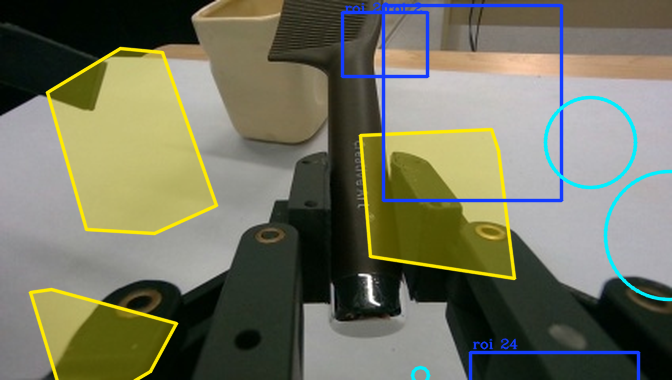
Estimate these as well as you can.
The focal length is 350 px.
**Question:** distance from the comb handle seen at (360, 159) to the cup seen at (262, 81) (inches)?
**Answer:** around 7.7 inches

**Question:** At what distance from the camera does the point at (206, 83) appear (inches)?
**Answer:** around 17.0 inches

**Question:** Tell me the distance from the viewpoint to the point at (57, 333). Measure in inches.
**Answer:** around 7.8 inches

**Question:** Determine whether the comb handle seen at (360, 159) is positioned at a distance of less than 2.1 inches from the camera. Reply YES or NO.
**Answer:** NO

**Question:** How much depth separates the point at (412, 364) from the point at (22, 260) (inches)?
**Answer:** around 3.3 inches

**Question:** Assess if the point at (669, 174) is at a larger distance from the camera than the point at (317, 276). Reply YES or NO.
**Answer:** YES

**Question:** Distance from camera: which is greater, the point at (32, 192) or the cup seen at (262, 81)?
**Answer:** the point at (32, 192)

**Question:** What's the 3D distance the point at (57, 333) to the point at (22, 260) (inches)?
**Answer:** around 3.4 inches

